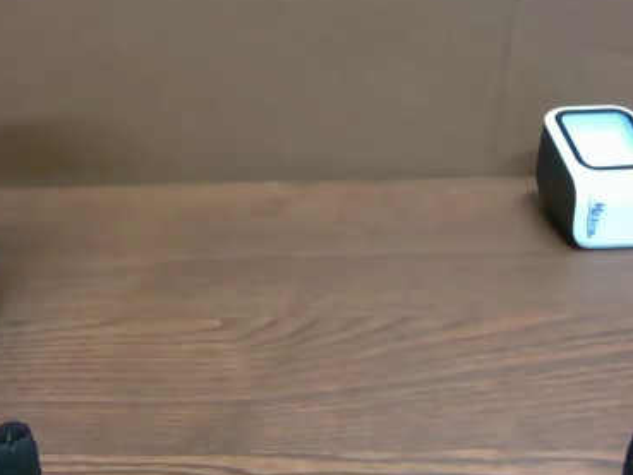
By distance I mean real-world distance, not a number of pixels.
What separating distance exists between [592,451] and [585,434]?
12mm

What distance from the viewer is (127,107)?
2.053 feet

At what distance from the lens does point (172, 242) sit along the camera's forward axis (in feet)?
1.68

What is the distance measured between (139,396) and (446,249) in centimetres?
27.9

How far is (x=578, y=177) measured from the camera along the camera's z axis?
459 millimetres

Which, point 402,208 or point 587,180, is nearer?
point 587,180

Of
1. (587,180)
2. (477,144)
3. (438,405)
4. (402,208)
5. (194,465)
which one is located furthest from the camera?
(477,144)

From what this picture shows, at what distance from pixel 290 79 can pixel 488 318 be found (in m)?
0.34

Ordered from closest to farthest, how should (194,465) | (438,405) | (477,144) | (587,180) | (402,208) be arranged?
(194,465) < (438,405) < (587,180) < (402,208) < (477,144)

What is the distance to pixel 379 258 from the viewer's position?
47.7cm

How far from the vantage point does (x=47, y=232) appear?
54.4 cm

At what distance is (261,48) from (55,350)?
361 millimetres

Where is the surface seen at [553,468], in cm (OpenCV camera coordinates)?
(12.3, 12.0, 28.2)

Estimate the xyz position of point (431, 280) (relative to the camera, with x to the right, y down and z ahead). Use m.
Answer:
(0.091, 0.034, 0.441)

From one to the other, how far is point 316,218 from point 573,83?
302mm

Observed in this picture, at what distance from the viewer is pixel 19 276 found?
18.55 inches

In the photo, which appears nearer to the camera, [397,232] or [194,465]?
[194,465]

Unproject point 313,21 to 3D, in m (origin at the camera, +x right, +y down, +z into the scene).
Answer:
(-0.003, -0.217, 0.567)

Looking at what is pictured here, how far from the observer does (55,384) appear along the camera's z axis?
352mm

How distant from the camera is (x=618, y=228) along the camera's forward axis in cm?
46.4

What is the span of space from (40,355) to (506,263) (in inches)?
14.23

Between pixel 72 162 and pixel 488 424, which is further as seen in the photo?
pixel 72 162

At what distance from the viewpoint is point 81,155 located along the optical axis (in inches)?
25.86
